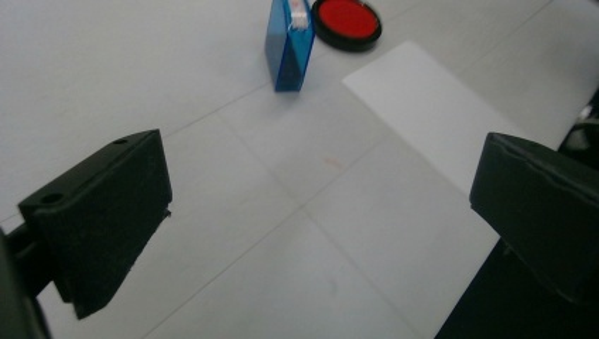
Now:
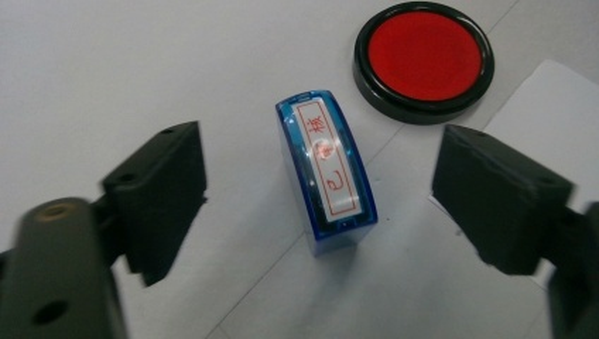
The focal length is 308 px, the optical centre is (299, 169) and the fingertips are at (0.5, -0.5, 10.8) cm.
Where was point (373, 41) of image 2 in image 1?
[321, 7]
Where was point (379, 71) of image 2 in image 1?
[323, 18]
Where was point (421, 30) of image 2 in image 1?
[347, 7]
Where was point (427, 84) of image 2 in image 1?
[348, 29]
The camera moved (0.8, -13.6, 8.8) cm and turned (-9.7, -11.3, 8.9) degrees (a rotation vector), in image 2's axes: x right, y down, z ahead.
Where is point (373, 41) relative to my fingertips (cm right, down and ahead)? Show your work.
Match in image 1: (321, 7)
Lens distortion: small
With the camera's turn undone = (321, 7) rotated by (9.7, 11.3, -8.9) degrees = (356, -80)
Disparity in y = -80 − 41 = -121 px
Pixels from centre = -80 − 169 = -249 px
Depth = (focal length × move down − pixels from centre × move ahead) ÷ disparity = (308 × (-13.6) − (-249) × 8.8) ÷ (-121) = (-4188.8 − (-2191.2)) ÷ (-121) = -1997.6 ÷ (-121) = 16.5 cm
Right of the camera = (x − centre x) × depth ÷ focal length = (373 − 299) × 16.5 ÷ 308 = 4.0 cm
Down from the camera = (y − centre y) × depth ÷ focal length = (41 − 169) × 16.5 ÷ 308 = -6.9 cm
From the fingertips = (right, down, depth) − fingertips = (4.0, -6.9, 16.5) − (0.5, -0.5, 10.8) = (3.5, -6.4, 5.7) cm
Would closing now pinch that exact spot? no
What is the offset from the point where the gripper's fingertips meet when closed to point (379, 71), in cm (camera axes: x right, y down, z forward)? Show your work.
Match in image 1: (323, 18)
Lens distortion: small
With the camera's turn undone = (323, 18) rotated by (9.7, 11.3, -8.9) degrees = (360, -67)
Disparity in y = -67 − 71 = -138 px
Pixels from centre = -67 − 169 = -236 px
Depth = (focal length × move down − pixels from centre × move ahead) ÷ disparity = (308 × (-13.6) − (-236) × 8.8) ÷ (-138) = (-4188.8 − (-2076.8)) ÷ (-138) = -2112 ÷ (-138) = 15.3 cm
Right of the camera = (x − centre x) × depth ÷ focal length = (379 − 299) × 15.3 ÷ 308 = 4.0 cm
Down from the camera = (y − centre y) × depth ÷ focal length = (71 − 169) × 15.3 ÷ 308 = -4.9 cm
From the fingertips = (right, down, depth) − fingertips = (4.0, -4.9, 15.3) − (0.5, -0.5, 10.8) = (3.5, -4.4, 4.5) cm
Would closing now pinch that exact spot? no
